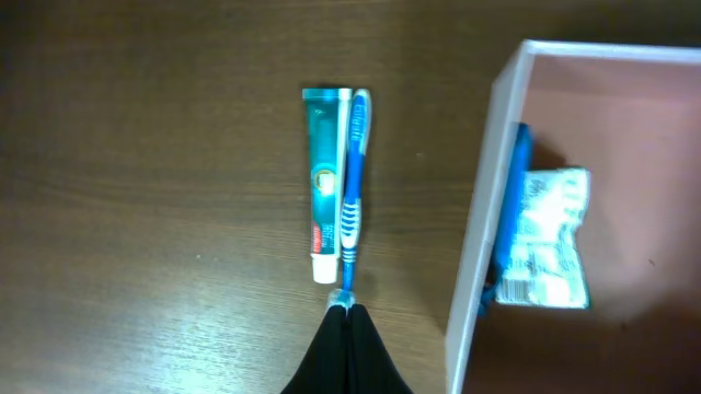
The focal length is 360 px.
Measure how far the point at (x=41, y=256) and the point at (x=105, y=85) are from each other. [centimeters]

20 centimeters.

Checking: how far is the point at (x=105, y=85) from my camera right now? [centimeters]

33 centimeters.

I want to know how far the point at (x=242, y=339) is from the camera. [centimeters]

32 centimeters.

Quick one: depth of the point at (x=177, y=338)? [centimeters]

33 centimeters.

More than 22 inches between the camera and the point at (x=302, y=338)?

No.

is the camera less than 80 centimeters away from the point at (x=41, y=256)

Yes.

